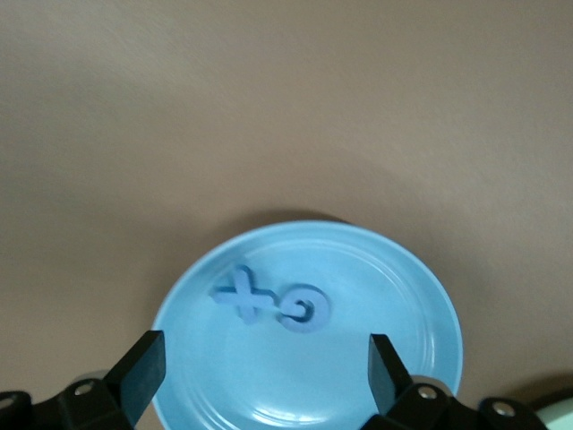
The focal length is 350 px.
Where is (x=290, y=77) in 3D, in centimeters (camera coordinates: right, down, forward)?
(0.1, -8.2, 20.2)

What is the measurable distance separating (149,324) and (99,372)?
42mm

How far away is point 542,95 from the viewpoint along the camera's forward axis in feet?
0.688

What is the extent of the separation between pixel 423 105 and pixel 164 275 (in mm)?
195

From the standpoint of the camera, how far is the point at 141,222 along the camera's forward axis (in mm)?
217

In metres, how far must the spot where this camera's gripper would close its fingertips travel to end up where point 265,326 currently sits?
0.068

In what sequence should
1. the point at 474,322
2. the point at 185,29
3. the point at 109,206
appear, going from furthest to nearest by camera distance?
the point at 474,322, the point at 109,206, the point at 185,29

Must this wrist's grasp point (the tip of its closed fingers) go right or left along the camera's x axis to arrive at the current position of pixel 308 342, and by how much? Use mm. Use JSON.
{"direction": "right", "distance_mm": 23}

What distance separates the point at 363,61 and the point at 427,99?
4.5 cm

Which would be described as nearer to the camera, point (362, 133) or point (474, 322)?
point (362, 133)

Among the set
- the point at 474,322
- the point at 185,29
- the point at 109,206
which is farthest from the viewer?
the point at 474,322

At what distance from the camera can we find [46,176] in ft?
0.685

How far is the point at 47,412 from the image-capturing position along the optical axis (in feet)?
0.331

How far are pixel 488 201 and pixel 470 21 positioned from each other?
0.354ft

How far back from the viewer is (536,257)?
0.764 ft

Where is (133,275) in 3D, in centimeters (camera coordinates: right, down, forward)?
(-10.1, 3.7, 22.5)

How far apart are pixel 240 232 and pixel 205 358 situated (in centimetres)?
9.0

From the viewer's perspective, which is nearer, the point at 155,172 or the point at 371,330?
the point at 155,172

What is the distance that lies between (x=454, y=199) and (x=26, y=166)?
0.871ft

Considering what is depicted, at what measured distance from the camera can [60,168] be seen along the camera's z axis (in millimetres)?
208

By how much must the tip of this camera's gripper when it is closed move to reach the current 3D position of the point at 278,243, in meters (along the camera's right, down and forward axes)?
(0.004, -0.047, 0.048)

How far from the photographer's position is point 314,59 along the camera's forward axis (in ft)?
0.657

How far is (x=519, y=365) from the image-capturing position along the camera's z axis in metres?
0.251

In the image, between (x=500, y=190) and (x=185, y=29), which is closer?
(x=185, y=29)

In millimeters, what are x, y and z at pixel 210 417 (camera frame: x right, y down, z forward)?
(-54, 138, 238)

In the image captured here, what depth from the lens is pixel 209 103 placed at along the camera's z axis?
20.3cm

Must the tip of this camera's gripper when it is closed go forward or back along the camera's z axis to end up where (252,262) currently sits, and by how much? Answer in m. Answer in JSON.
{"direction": "forward", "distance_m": 0.053}
